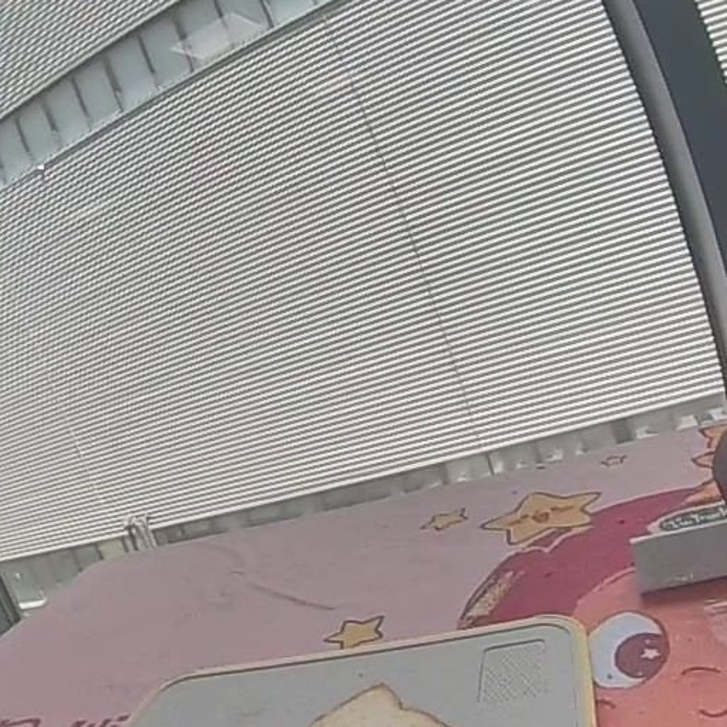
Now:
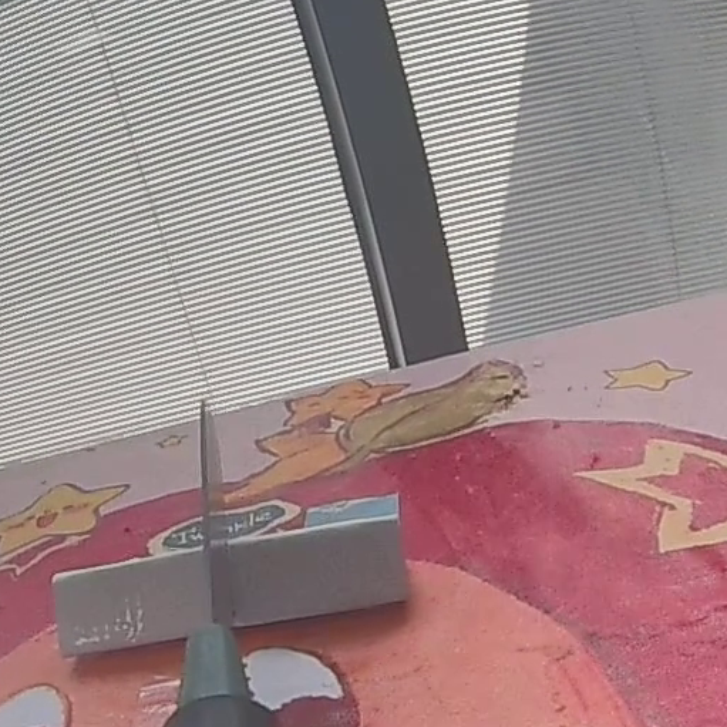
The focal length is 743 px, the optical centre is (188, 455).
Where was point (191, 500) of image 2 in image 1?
[664, 500]
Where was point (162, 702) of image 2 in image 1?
[726, 610]
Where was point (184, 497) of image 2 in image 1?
[656, 499]
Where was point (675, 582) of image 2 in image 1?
out of view
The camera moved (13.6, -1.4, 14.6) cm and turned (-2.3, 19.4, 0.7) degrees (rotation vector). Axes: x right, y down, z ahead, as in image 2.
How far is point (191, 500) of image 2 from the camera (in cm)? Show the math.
Match in image 1: (664, 500)
Lens distortion: too large to triangulate
Estimated depth: about 33.5 cm
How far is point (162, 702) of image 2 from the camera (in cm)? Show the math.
Match in image 1: (726, 610)
Lens distortion: too large to triangulate
Estimated depth: about 20.3 cm
